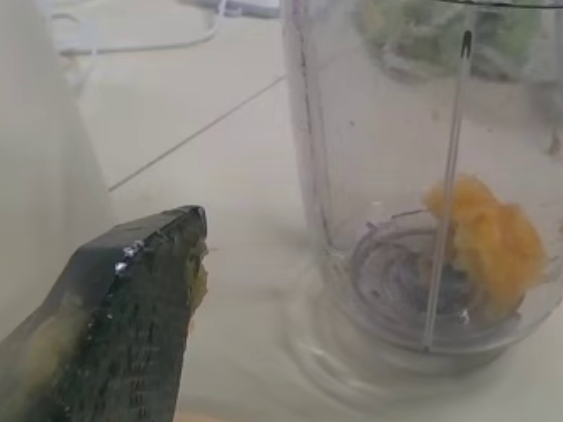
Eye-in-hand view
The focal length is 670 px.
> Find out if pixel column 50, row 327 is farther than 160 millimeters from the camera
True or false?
false
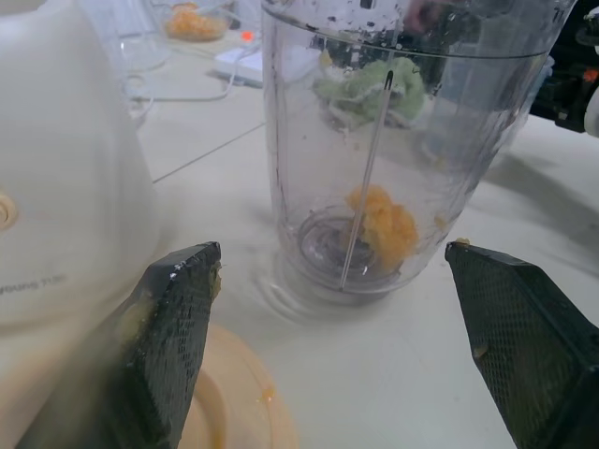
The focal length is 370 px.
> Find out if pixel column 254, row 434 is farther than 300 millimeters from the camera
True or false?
false
